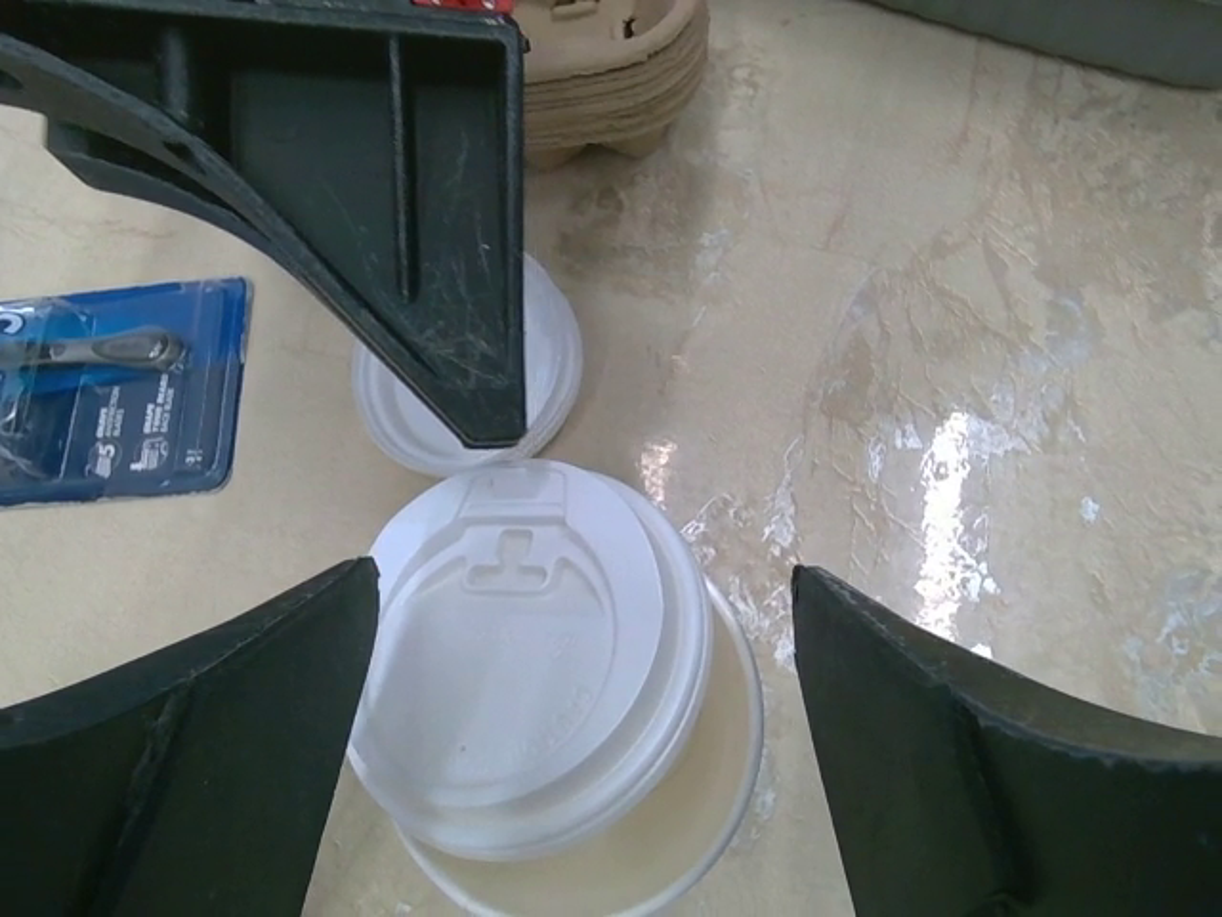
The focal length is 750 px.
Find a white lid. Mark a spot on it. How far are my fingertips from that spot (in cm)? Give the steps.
Where the fingertips would meet: at (581, 587), depth ~ 14.8 cm
White lid: at (537, 682), depth ~ 15.4 cm
Ahead = object depth - fingertip depth = 15.4 - 14.8 = 0.6 cm
Right of the fingertips ~ -1.0 cm
Down from the fingertips ~ 2.1 cm
Distance = sqrt(ahead**2 + right**2 + down**2) = sqrt(0.6**2 + (-1.0)**2 + 2.1**2) = 2.4 cm
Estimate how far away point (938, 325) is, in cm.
30.2
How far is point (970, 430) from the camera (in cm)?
28.7
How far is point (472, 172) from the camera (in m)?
0.149
